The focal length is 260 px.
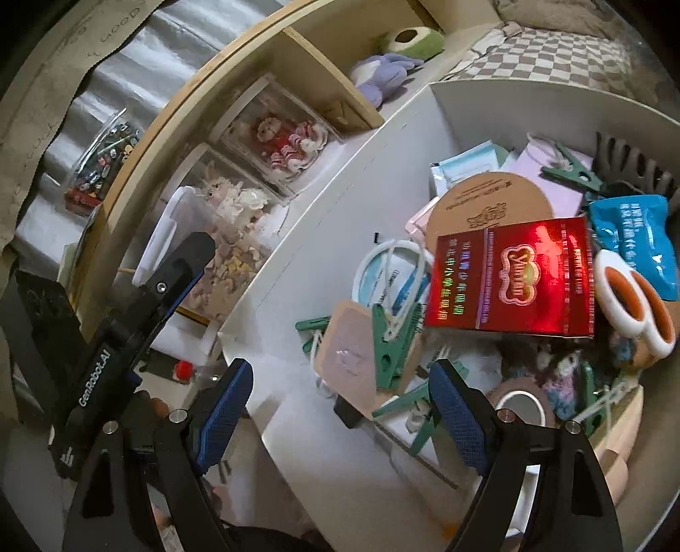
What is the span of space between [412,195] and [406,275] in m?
0.10

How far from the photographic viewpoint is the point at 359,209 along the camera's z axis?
21.0 centimetres

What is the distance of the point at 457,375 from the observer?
0.09 m

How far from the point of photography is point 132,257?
1.542 ft

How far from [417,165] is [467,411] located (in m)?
0.22

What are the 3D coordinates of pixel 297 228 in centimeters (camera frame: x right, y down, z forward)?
(-3.3, -4.7, 18.7)

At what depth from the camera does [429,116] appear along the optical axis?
0.21 m

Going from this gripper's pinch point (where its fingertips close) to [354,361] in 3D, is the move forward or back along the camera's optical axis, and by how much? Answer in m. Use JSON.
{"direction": "forward", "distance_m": 0.042}

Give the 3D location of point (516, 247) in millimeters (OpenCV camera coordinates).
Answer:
(82, -21, 104)

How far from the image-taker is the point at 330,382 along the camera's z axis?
184 millimetres

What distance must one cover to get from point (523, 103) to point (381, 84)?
0.37 m

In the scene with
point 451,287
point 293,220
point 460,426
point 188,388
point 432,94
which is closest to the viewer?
point 460,426

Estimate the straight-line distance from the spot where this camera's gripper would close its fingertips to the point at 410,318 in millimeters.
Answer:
45

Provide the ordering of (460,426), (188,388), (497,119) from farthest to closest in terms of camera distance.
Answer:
(188,388), (497,119), (460,426)

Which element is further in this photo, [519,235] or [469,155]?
[469,155]

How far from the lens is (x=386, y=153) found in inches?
7.95

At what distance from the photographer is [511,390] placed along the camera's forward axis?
9.6 centimetres

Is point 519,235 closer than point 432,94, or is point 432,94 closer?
point 519,235

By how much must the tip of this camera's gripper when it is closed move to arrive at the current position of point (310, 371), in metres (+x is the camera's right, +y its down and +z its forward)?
(-0.031, 0.037, 0.106)

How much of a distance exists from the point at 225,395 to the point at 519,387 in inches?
4.94

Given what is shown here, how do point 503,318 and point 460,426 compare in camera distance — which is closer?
point 460,426

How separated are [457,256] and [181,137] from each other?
435 millimetres

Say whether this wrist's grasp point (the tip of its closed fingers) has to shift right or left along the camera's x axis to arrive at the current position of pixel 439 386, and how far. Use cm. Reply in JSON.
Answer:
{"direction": "right", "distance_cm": 4.0}

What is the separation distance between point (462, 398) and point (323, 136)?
49.8 cm

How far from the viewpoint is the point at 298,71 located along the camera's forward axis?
12.88 inches

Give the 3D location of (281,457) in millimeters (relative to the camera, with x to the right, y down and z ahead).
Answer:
(-29, 79, 105)

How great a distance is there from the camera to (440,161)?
9.49 inches
